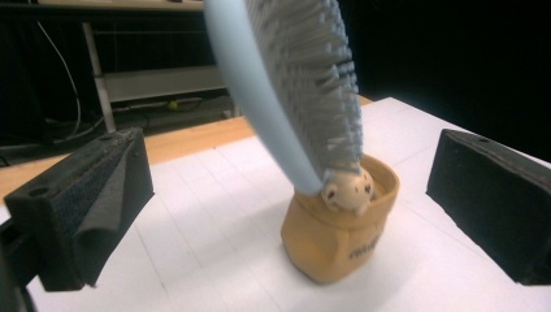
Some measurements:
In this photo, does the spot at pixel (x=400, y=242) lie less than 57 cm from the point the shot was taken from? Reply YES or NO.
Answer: YES
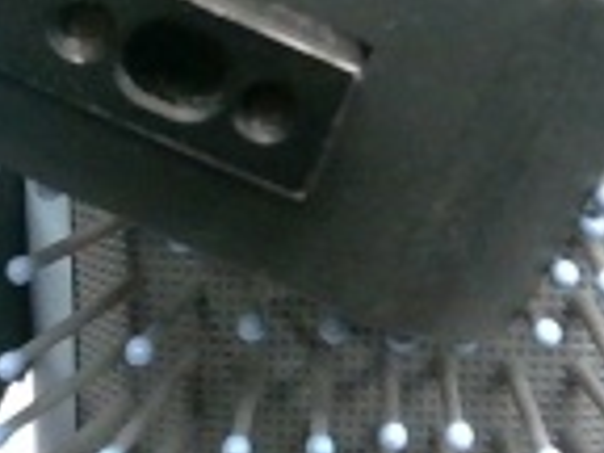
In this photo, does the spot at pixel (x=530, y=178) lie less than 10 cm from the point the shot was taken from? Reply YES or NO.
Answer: YES
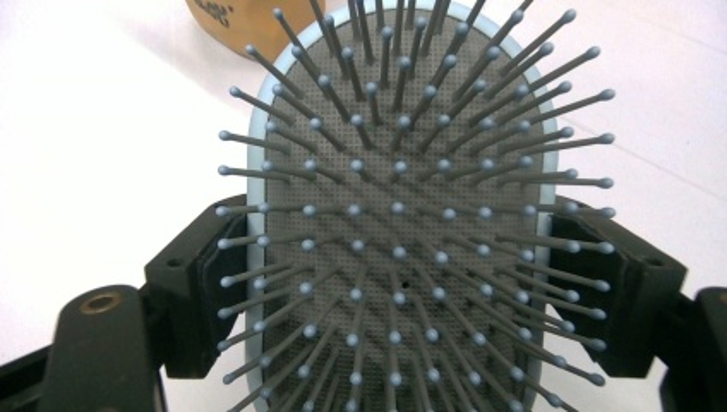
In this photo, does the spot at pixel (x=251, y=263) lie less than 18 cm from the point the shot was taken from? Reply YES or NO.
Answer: YES
